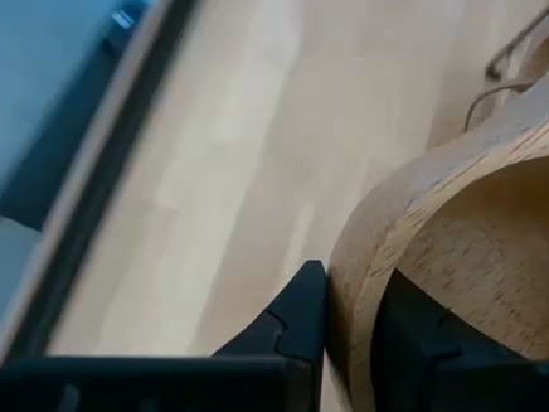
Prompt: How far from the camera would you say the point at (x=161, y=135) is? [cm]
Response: approx. 36.2 centimetres

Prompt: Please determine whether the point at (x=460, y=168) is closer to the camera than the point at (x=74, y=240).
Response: yes

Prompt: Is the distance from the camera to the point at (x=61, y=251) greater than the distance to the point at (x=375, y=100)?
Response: no

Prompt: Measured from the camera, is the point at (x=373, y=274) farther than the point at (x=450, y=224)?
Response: no

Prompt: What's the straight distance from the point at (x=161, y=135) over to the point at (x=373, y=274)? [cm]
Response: approx. 31.7 centimetres

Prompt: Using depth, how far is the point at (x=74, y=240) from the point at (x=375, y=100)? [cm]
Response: approx. 28.6 centimetres

